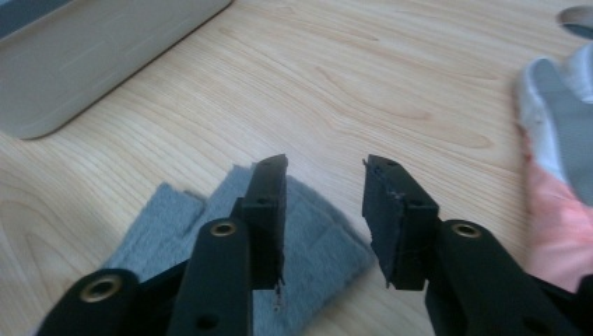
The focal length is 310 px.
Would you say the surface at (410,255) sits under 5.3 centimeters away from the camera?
No.
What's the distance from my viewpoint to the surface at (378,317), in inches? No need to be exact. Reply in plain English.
The range from the camera to the surface at (378,317) is 6 inches.
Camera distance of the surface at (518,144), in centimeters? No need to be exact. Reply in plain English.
The camera is separated from the surface at (518,144) by 19 centimeters.
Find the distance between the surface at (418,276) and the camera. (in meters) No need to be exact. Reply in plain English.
The surface at (418,276) appears at a camera distance of 0.08 meters.
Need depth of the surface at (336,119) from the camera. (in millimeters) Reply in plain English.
The distance between the lens and the surface at (336,119) is 220 millimeters.
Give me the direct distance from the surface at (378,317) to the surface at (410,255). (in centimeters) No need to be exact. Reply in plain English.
The actual distance between the surface at (378,317) and the surface at (410,255) is close to 9 centimeters.
